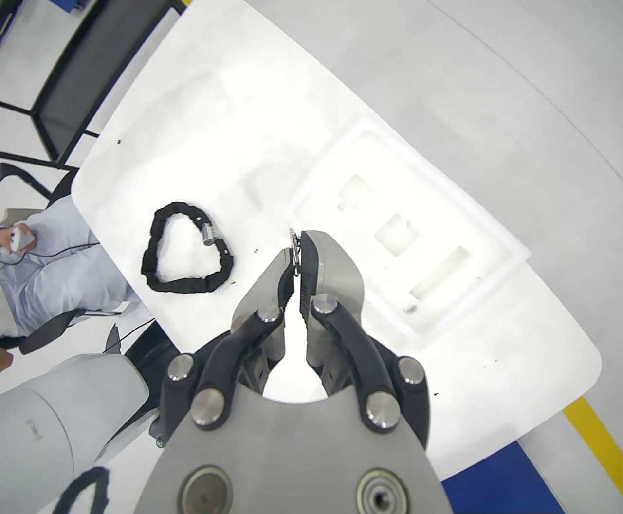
What's the camera depth reading for the spot at pixel <174, 39>, in centimetres? -> 44.7 cm
Tell me how far into the scene the spot at pixel <412, 74> sits, measured from the camera. Answer in centimetres. -> 88.3 cm
Which lies at a shorter distance from the camera: the spot at pixel <470, 200> or the spot at pixel <467, 167>? -> the spot at pixel <470, 200>
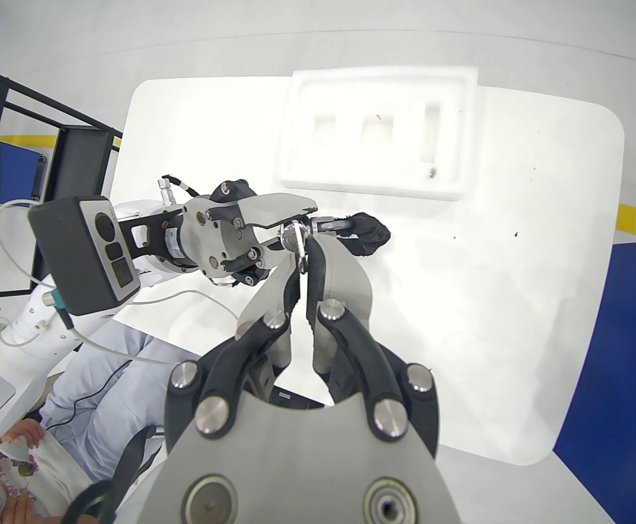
What's the camera depth reading for the spot at pixel <129, 420>, in centimetres? -> 59.5 cm
Tell me how far into the scene the spot at pixel <286, 164> sits, measured from the camera. Answer in centimetres. -> 41.9 cm
Which lies at a shorter distance from the camera: the spot at pixel <62, 208> or the spot at pixel <202, 185>? -> the spot at pixel <62, 208>
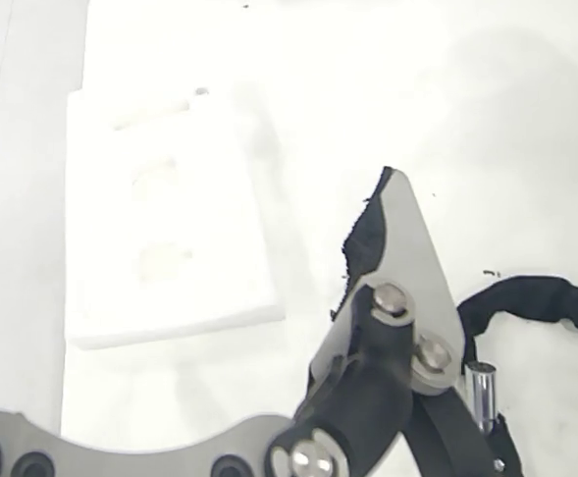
What's the camera depth reading for the spot at pixel <424, 446>, in centimetres? -> 9.7 cm
Tell me how far into the scene the spot at pixel <370, 344> sits, measured from the camera. Answer in centimetres. -> 9.0 cm
Which lies at a shorter distance from the camera: the spot at pixel <293, 95> or the spot at pixel <163, 272>? -> the spot at pixel <163, 272>
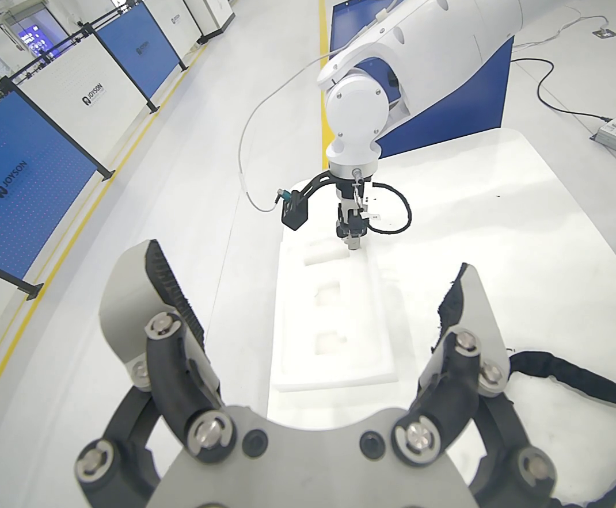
What's the camera depth reading for the spot at pixel <601, 149>, in centimetres? -> 114.6 cm
Tell me how far into the scene the spot at pixel <280, 385> sits, measured from the camera. Answer in centimetres. -> 43.7 cm
Which lies at a shorter distance from the camera: the spot at pixel <128, 236> or the spot at pixel <52, 480>? -> the spot at pixel <52, 480>
